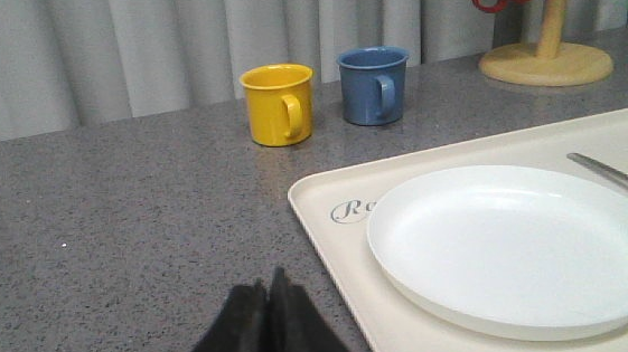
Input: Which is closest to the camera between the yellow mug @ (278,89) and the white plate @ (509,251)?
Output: the white plate
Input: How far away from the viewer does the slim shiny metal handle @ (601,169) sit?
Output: 47.0 cm
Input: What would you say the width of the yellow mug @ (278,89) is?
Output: 6.7 cm
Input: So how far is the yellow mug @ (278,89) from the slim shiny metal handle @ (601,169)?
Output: 29.8 cm
